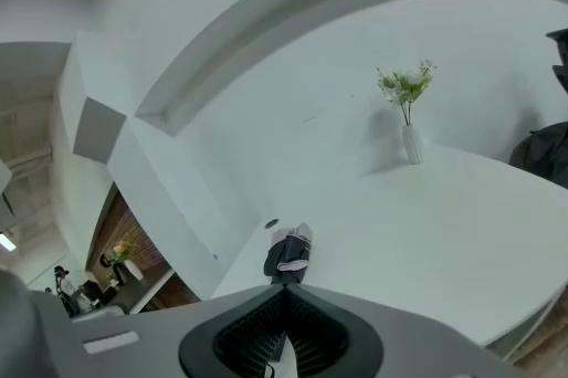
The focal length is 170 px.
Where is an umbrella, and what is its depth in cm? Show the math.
Location: (287, 252)
Edge pixels: (268, 250), (309, 257)
Size in the image = √((309 - 268)² + (257 - 250)²) = 42 px
Physical size ≈ 8.3 cm
Depth = focal length × physical size / size in the image = 170 × 8.3 / 42 = 33.6 cm
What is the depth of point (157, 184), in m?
0.61
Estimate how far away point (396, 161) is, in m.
0.54
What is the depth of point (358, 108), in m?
0.51
